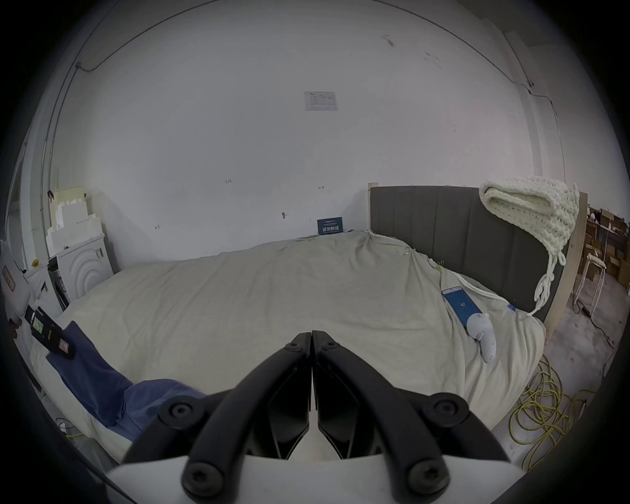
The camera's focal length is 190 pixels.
In this photo, of the point at (287, 266) and the point at (324, 197), the one closer to the camera is the point at (287, 266).
In this photo, of the point at (464, 224) and the point at (345, 340), the one closer to the camera is the point at (345, 340).
In this photo, of the point at (198, 365) and the point at (279, 250), the one closer to the camera is the point at (198, 365).
